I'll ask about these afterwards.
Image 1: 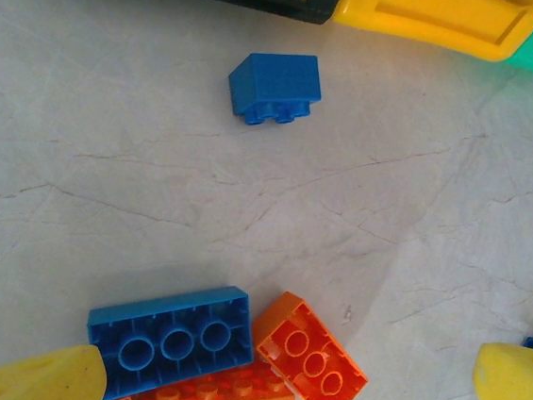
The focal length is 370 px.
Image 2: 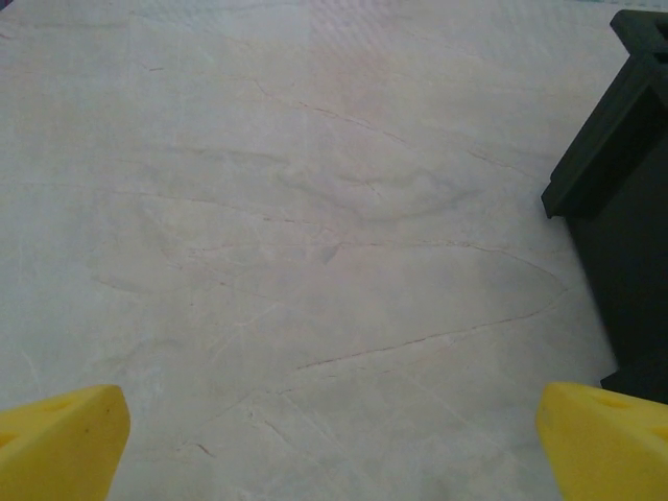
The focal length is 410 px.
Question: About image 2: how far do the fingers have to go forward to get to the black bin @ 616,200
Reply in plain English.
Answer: Approx. 8.2 centimetres.

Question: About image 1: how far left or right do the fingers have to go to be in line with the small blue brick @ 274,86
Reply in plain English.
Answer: About 0.5 centimetres to the left, I think.

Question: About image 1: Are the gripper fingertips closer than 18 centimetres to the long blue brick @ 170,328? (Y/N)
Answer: Y

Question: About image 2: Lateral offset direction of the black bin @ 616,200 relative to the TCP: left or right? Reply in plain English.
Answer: For the black bin @ 616,200, it's right.

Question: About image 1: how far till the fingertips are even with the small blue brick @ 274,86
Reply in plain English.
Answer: 9.5 centimetres.

